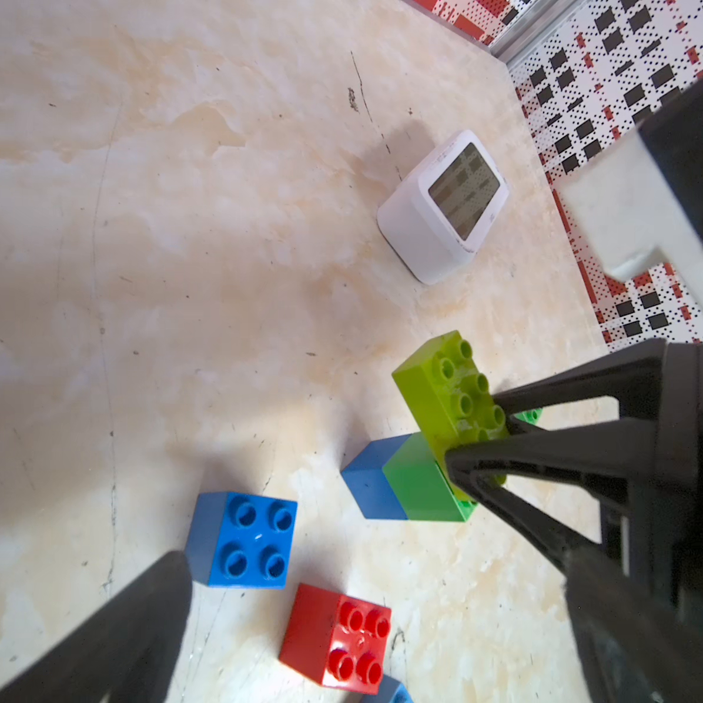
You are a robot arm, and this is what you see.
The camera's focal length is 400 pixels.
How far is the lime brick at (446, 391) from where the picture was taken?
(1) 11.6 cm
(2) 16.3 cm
2
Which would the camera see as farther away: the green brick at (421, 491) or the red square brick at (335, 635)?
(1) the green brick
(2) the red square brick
1
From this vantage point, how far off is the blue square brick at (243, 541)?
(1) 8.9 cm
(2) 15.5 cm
2
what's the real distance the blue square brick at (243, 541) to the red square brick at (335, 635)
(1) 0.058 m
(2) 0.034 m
1
